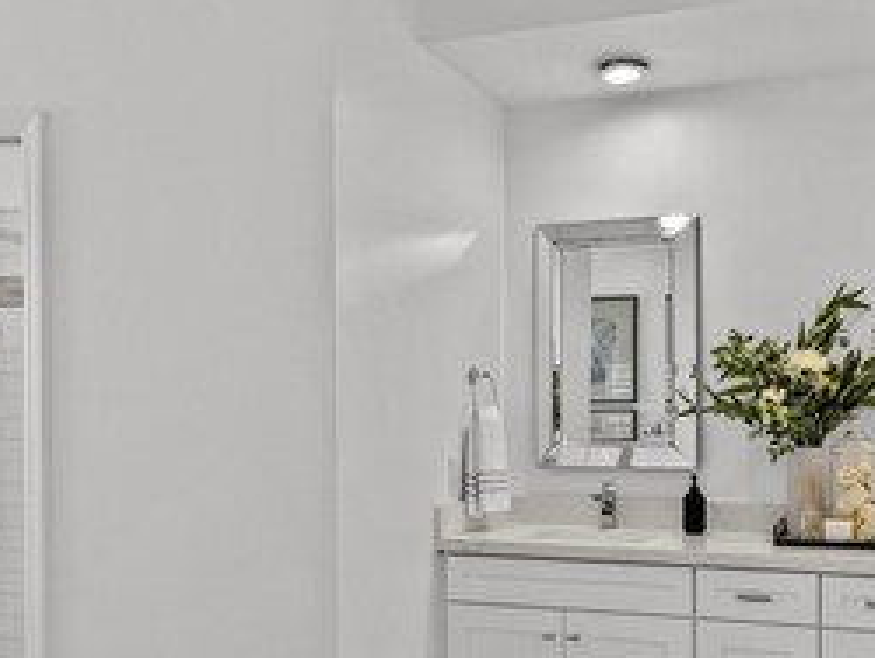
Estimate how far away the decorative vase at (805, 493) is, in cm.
326.0
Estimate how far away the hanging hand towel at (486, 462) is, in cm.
341.2
